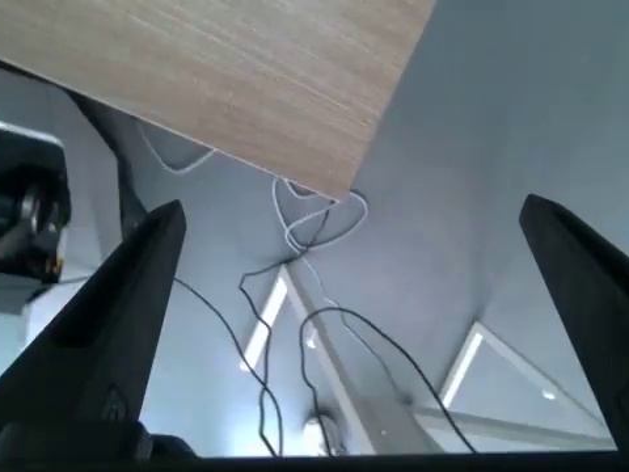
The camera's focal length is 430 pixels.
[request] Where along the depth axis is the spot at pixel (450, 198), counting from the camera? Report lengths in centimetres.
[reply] approx. 130.6 centimetres
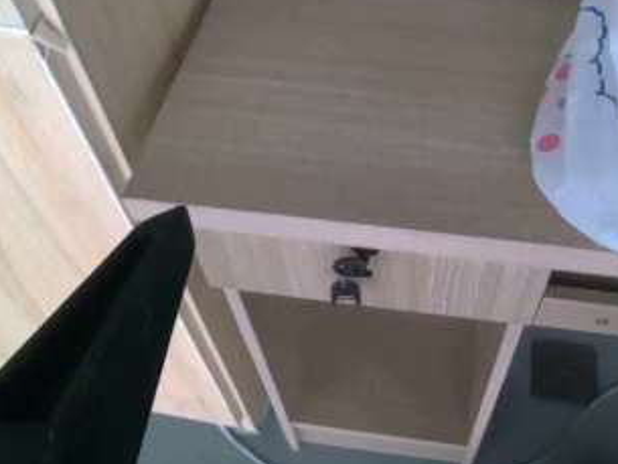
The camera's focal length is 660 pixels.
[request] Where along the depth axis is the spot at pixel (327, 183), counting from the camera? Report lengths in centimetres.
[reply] approx. 50.4 centimetres
